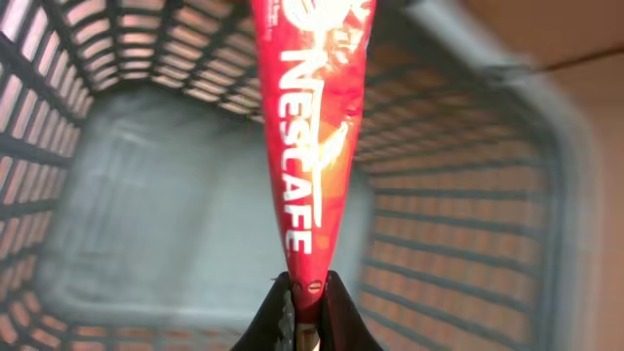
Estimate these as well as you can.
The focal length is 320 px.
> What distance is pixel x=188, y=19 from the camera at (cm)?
21.4 centimeters
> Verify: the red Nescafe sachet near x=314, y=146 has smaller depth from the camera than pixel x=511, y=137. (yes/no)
yes
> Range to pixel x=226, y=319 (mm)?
347 millimeters
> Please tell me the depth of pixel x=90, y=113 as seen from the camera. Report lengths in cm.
28.0 centimeters
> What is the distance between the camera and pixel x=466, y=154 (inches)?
13.7 inches
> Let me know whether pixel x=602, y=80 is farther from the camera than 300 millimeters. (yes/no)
yes
